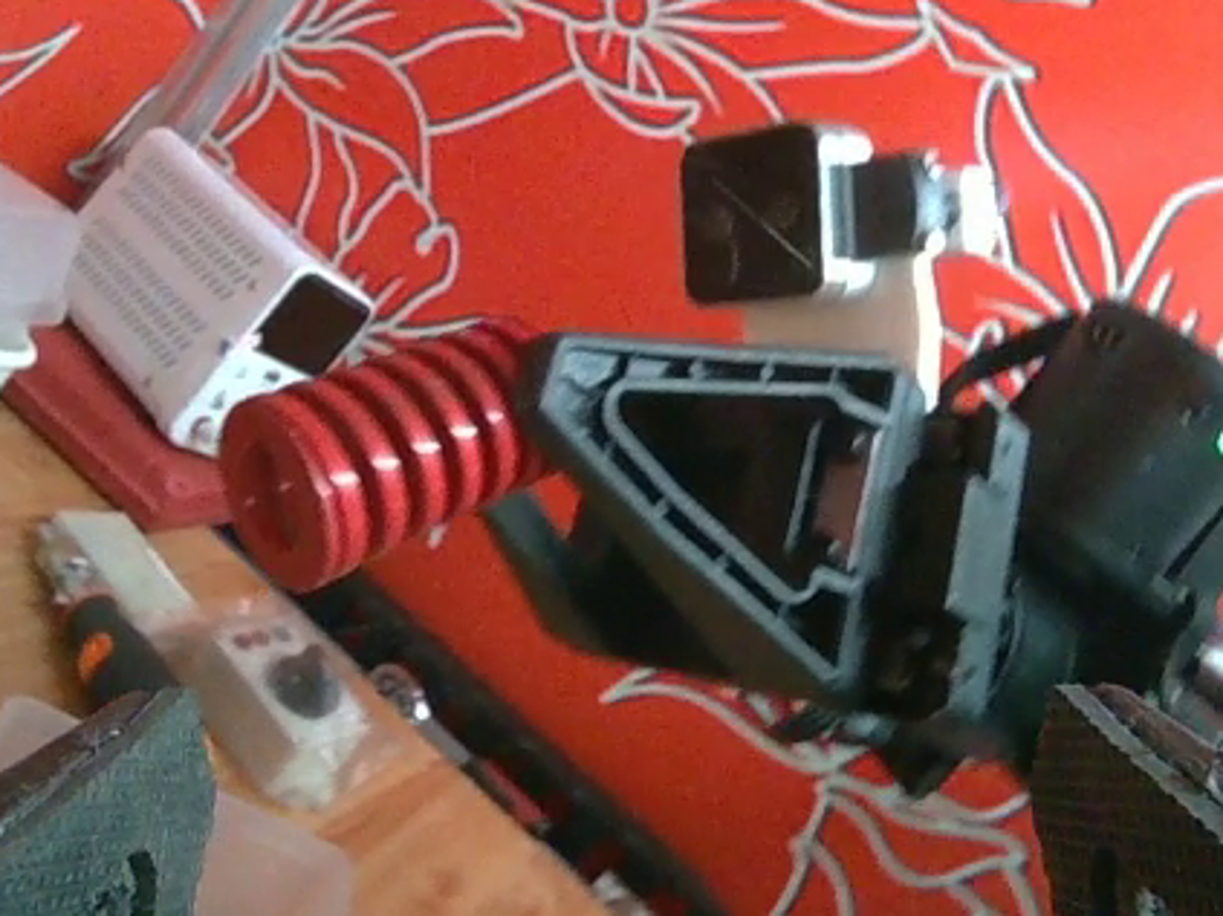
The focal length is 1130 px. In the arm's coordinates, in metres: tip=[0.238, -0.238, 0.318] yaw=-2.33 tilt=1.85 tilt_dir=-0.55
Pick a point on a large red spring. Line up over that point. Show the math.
Large red spring: pixel (345, 463)
Where the gripper would land: below the picture
Offset right in the picture ≈ -0.039 m
Offset up in the picture ≈ 0.065 m
Picture right, in the arm's axes = (cos(yaw), sin(yaw)) = (cos(-2.33), sin(-2.33)) = (-0.688, -0.725)
Picture up, in the arm's axes = (-sin(yaw), cos(yaw)) = (0.725, -0.688)
Move = offset right × picture right + offset up × picture up = -0.039 × (-0.688, -0.725) + 0.065 × (0.725, -0.688) = (0.074, -0.016) m
Goal = tip + move = (0.238, -0.238) + (0.074, -0.016) = (0.312, -0.254) m
Distance to move = √(0.074² + (-0.016)²) = 0.076 m
Lined up before the move (within 0.02 m)? 0.076 ≥ 0.02, so no
